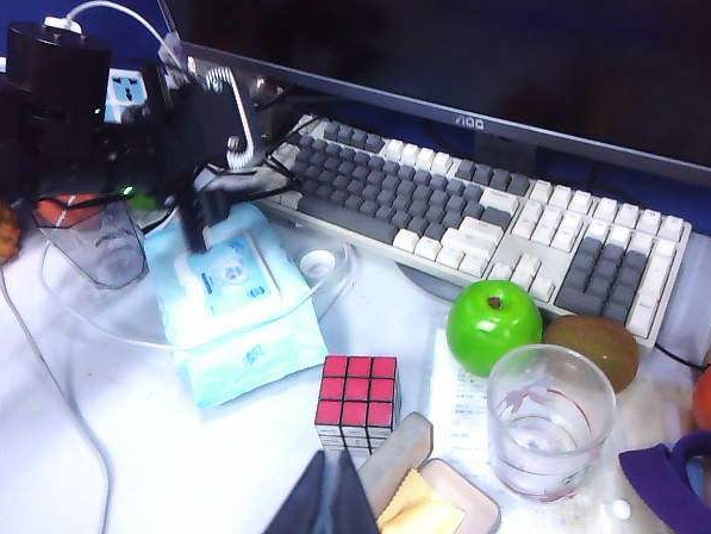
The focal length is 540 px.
Along the tool axis, the purple strap at (656, 471) sits beyond the tool tip by 16.1 centimeters.
The alignment correction needed for the purple strap at (656, 471) in the tool frame is 18.0 centimeters right and 22.0 centimeters down.
The wipes packet at (236, 298) is located 41.6 centimeters from the end effector's fingertips.
